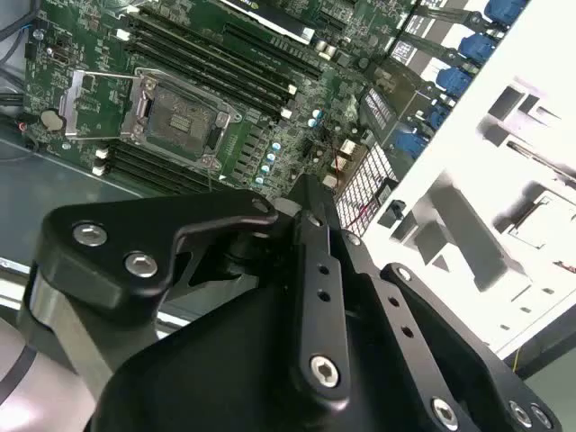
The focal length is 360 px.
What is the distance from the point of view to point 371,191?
0.868ft

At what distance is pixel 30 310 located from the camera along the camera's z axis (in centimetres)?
7.9

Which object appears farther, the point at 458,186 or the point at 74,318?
the point at 458,186

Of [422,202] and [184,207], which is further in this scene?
[422,202]

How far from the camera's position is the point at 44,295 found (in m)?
0.073

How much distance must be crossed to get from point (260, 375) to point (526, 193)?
1.360 feet

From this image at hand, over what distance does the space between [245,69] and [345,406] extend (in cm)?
30.4

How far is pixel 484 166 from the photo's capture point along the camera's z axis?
0.368 metres

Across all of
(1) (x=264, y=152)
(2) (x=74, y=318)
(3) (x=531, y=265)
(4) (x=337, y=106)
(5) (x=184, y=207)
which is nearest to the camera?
(2) (x=74, y=318)

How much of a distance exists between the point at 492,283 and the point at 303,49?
24.3 centimetres

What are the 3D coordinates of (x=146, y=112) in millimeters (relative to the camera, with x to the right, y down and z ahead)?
(-132, -95, 334)

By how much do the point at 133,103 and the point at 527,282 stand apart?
1.194 ft

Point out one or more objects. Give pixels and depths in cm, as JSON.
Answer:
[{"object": "socket", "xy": [180, 118], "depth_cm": 33.9}]

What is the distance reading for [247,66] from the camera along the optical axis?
0.313 m

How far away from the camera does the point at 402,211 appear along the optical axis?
212 mm

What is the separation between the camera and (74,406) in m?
0.390

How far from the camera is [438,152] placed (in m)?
0.191

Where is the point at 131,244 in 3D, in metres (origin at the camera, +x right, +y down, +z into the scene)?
(-0.033, 0.007, 0.076)
